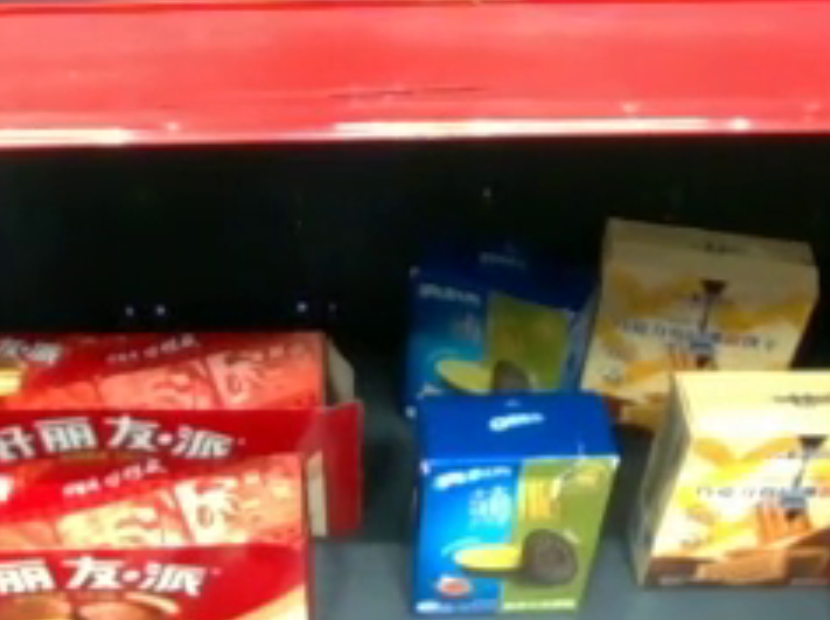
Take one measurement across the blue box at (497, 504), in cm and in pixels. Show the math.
Physical size ~ 9.7 cm
Edge pixels: (422, 504), (607, 504)
Size in pixels = 607 - 422 = 185 px
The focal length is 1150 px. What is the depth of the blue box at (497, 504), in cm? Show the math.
Depth = focal length * physical size / size in pixels = 1150 * 9.7 / 185 = 60.3 cm
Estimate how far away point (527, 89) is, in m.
0.332
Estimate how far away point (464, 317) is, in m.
0.676
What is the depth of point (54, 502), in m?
0.567
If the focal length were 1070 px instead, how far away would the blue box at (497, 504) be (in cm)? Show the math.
Depth = focal length * physical size / size in pixels = 1070 * 9.7 / 185 = 56.1 cm
